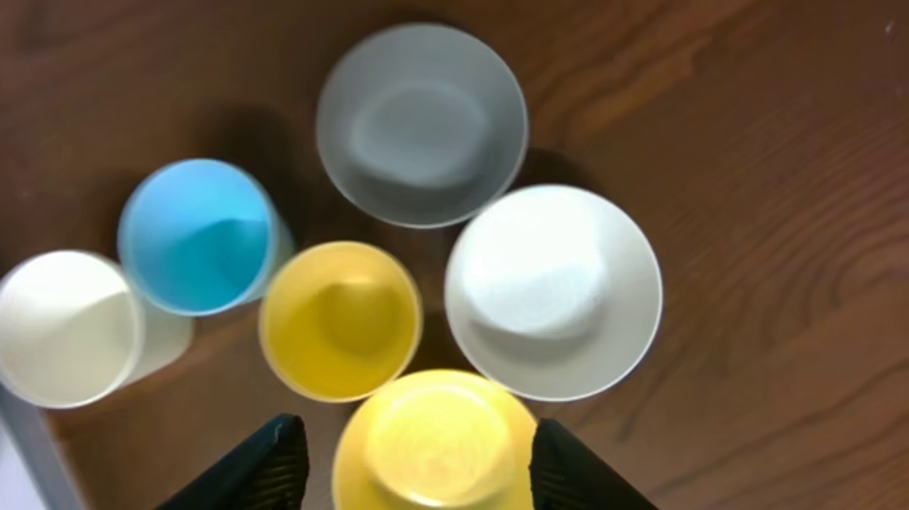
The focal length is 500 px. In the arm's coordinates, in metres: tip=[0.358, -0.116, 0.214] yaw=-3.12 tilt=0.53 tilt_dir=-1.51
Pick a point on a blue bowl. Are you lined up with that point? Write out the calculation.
Blue bowl: pixel (206, 245)
Where the gripper would land: (421, 370)
Error right in the image ~ -0.134 m
Error up in the image ~ 0.074 m
Image right, in the arm's axes = (cos(yaw), sin(yaw)) = (cos(-3.12), sin(-3.12)) = (-1.000, -0.022)
Image up, in the arm's axes = (-sin(yaw), cos(yaw)) = (0.022, -1.000)
Move = error right * image right + error up * image up = -0.134 * (-1.000, -0.022) + 0.074 * (0.022, -1.000) = (0.136, -0.071) m
Goal = tip + move = (0.358, -0.116) + (0.136, -0.071) = (0.494, -0.187) m
Length of the move = sqrt(0.136**2 + (-0.071)**2) = 0.153 m
Lined up (within 0.02 m)? 0.153 >= 0.02, so no
